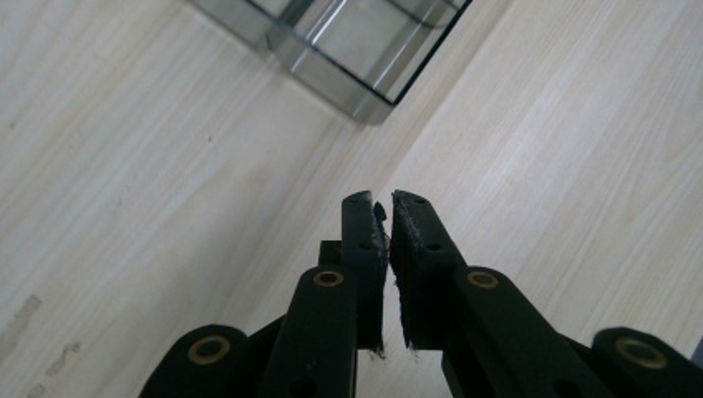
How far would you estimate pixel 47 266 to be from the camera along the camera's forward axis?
0.16 metres

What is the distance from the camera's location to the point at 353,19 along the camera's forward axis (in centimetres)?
18.1

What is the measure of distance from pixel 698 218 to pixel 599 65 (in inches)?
3.98

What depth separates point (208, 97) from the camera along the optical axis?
17.1 cm

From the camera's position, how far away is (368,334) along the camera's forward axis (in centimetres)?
8.0

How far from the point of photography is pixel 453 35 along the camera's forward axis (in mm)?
187

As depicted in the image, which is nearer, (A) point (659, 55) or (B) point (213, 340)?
(B) point (213, 340)

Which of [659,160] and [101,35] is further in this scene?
[659,160]

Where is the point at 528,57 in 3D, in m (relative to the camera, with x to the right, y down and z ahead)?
(0.094, -0.076, 0.191)

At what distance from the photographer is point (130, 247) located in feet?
0.54

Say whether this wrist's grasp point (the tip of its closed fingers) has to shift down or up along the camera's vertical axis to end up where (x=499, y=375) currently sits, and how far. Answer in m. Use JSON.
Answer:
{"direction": "down", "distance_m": 0.018}

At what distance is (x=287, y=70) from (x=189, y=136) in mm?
57

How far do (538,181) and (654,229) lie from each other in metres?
0.07

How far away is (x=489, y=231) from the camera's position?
7.29 inches

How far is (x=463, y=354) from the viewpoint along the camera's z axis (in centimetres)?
7.0

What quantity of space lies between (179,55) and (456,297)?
0.553 ft

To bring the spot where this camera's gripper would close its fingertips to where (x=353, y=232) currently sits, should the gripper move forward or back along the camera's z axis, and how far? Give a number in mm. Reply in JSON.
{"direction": "back", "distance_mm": 28}

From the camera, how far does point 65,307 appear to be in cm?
16.1

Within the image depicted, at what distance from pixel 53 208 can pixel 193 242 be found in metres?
0.06

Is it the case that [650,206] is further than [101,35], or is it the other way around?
[650,206]

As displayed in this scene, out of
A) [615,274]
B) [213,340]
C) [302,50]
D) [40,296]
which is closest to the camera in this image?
[213,340]

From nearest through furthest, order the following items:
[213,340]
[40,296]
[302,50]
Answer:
[213,340]
[302,50]
[40,296]

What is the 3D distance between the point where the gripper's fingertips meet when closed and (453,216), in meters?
0.08

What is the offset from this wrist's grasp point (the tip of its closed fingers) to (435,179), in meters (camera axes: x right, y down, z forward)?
(0.033, -0.017, 0.070)

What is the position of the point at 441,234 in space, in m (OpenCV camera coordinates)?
(0.021, 0.008, 0.083)

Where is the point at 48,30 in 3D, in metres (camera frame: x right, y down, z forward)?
(-0.141, -0.078, 0.166)

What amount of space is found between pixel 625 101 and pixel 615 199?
0.178 feet
